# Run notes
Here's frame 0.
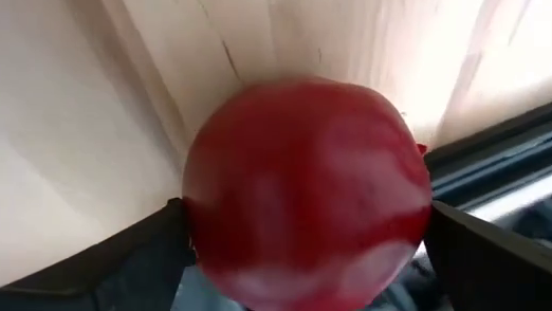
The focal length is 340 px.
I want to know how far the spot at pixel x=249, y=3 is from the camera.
The distance from the camera to the spot at pixel x=249, y=3 is 10.6 cm.

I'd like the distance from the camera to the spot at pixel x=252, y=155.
In camera coordinates, the spot at pixel x=252, y=155 has a depth of 8.8 cm.

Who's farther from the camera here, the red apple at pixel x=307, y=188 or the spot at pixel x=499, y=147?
Checking the red apple at pixel x=307, y=188 against the spot at pixel x=499, y=147, the farther from the camera turns out to be the spot at pixel x=499, y=147.

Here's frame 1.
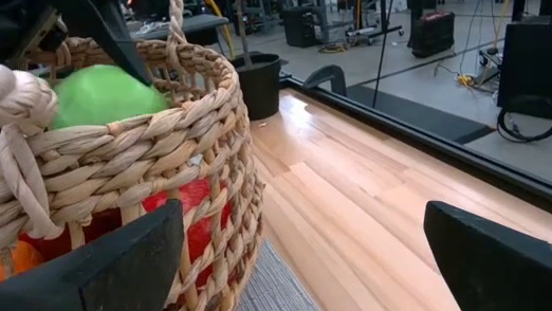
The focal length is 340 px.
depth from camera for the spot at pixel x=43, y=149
From where the picture was taken, the spot at pixel x=43, y=149 is about 11.2 cm away.

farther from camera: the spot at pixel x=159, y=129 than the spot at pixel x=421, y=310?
no

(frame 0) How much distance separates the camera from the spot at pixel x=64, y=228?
The depth of the spot at pixel x=64, y=228 is 14.1 cm.

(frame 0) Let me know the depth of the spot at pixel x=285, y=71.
Looking through the camera, the spot at pixel x=285, y=71 is about 12.9 cm away.

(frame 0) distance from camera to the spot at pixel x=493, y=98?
Measured from the camera, the spot at pixel x=493, y=98 is 19.7 cm away.

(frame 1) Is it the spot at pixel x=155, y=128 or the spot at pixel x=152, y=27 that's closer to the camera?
Out of the spot at pixel x=155, y=128 and the spot at pixel x=152, y=27, closest to the camera is the spot at pixel x=155, y=128.

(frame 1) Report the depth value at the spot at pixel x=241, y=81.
The distance from the camera to the spot at pixel x=241, y=81 comes out to 62.6 cm.

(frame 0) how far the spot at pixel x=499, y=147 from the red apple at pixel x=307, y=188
The direct distance between the spot at pixel x=499, y=147 and the red apple at pixel x=307, y=188 works out to 20.3 cm.

